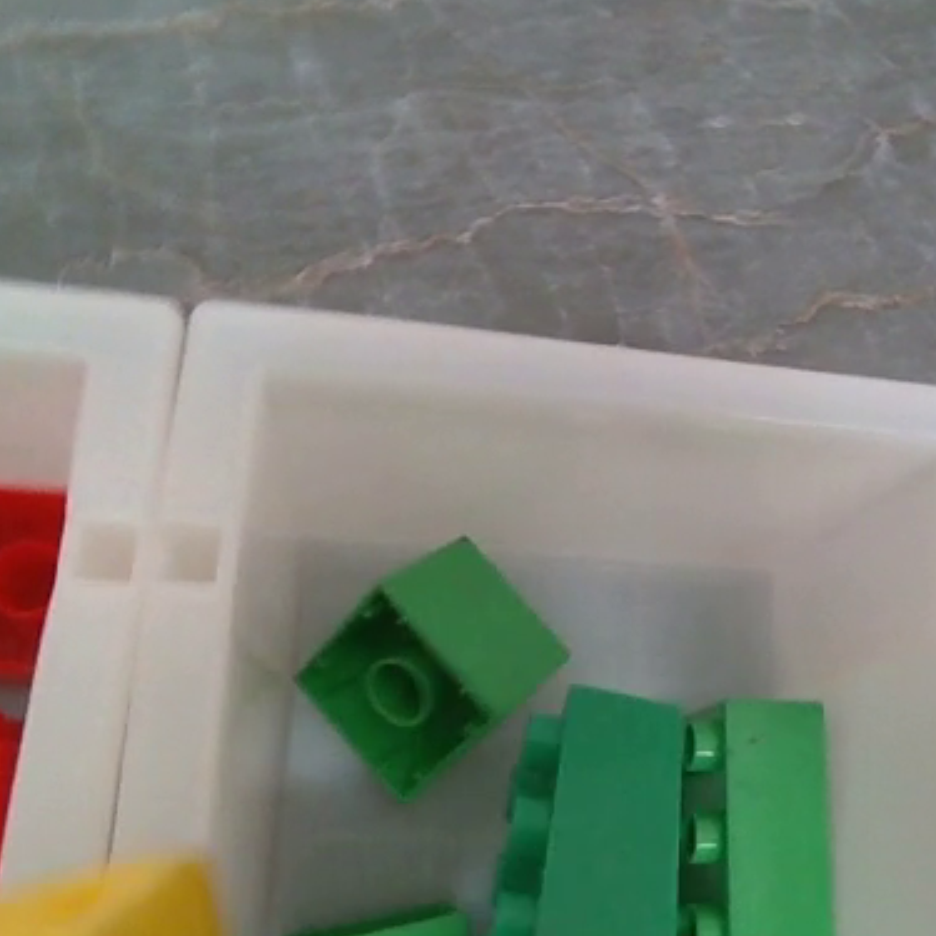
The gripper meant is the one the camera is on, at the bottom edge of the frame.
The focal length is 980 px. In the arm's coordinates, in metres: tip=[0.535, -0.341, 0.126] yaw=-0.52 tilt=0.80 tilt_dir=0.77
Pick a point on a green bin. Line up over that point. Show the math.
Green bin: at (592, 375)
Spot straight below the gripper: (515, 891)
Error right in the image: about 0.002 m
Error up in the image: about 0.068 m
Image right, in the arm's axes = (cos(yaw), sin(yaw)) = (cos(-0.52), sin(-0.52)) = (0.868, -0.497)
Image up, in the arm's axes = (-sin(yaw), cos(yaw)) = (0.497, 0.868)
Move = error right * image right + error up * image up = 0.002 * (0.868, -0.497) + 0.068 * (0.497, 0.868) = (0.036, 0.058) m
Goal = tip + move = (0.535, -0.341) + (0.036, 0.058) = (0.571, -0.283) m
Length of the move = sqrt(0.036^2 + 0.058^2) = 0.068 m
Lined up before the move (within 0.02 m)? 0.068 >= 0.02, so no
